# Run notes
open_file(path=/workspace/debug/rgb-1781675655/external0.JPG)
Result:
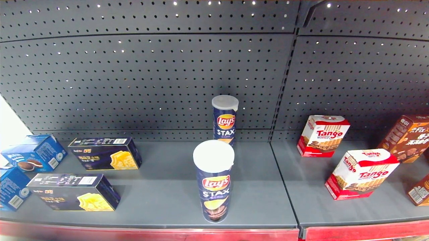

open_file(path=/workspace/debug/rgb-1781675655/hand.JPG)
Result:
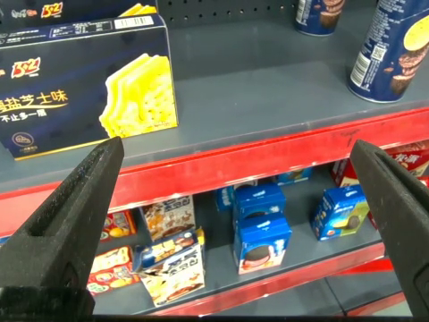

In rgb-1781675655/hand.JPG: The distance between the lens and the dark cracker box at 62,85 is 23.8 cm.
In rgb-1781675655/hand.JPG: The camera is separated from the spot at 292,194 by 73.0 cm.
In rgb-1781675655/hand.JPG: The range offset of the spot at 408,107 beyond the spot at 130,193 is 7.0 cm.
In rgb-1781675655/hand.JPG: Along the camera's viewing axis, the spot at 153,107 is 27.8 cm out.
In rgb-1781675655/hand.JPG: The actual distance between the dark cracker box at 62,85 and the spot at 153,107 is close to 7.8 cm.
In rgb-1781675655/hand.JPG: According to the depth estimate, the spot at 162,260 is 47.1 cm from the camera.
